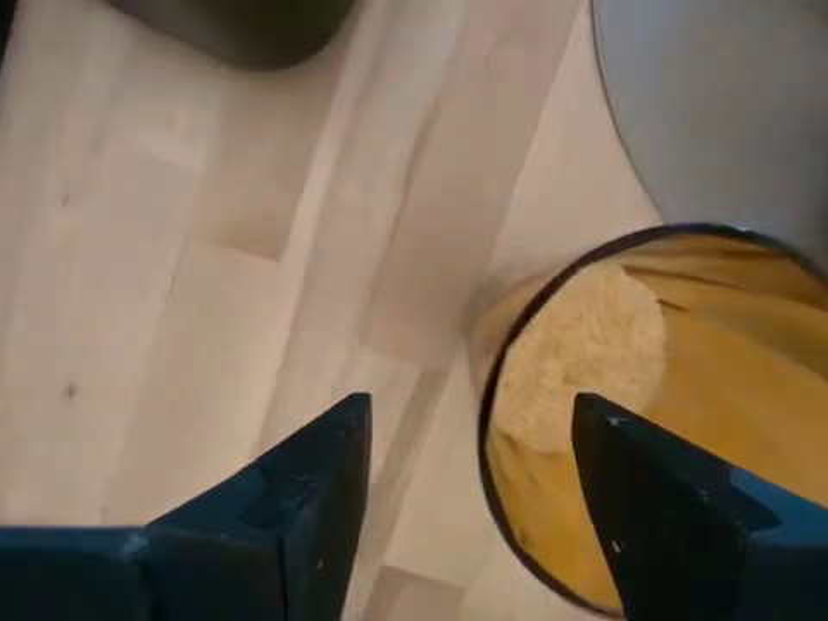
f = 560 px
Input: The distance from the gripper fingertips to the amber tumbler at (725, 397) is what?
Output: About 23.4 cm
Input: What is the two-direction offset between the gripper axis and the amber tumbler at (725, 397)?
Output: 14.8 cm right and 8.3 cm down
